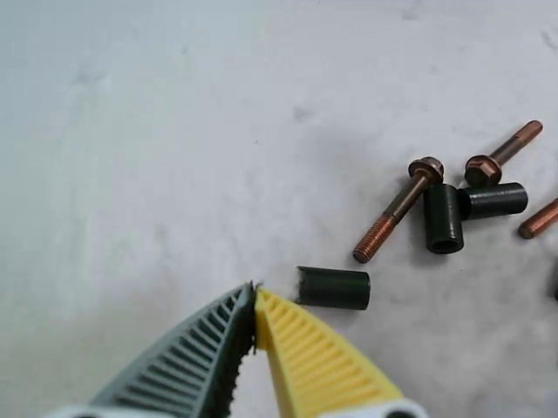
Please tell me the depth of the point at (78,386) as seen from the camera. [cm] Roughly is fine.
17 centimetres

Answer this for the image: the point at (343,129) closer to the camera than the lone sleeve located at (334,288)? Yes or no?
no

How far is the point at (268,179) from me, looking through this camera, in cm? Roughly is fine.
22 centimetres

What's the z-distance of the point at (447,282) from the camera, in cm? Roughly is fine.
20 centimetres

